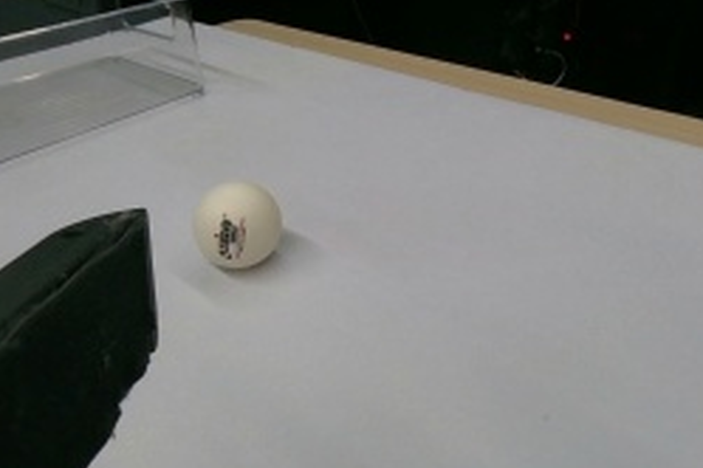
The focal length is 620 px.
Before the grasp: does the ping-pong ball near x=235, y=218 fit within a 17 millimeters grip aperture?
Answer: No
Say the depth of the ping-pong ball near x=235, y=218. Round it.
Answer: About 27 centimeters from the camera.
